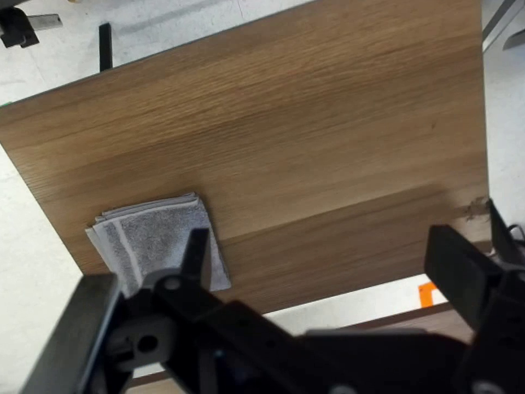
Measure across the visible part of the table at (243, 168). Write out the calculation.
Physical span ≈ 61.6 cm
Endpoints: (48, 218), (483, 107)
Span in the image = √((483 - 48)² + (218 - 107)²) = 449 px
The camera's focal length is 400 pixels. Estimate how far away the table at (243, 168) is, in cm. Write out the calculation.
Distance from the camera = focal length · physical span / span in the image = 400 · 61.6 / 449 = 54.9 cm
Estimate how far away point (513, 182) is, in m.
1.34
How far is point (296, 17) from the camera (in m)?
0.46
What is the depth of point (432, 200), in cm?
57.9
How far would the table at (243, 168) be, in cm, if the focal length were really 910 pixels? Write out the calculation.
Distance from the camera = focal length · physical span / span in the image = 910 · 61.6 / 449 = 124.8 cm
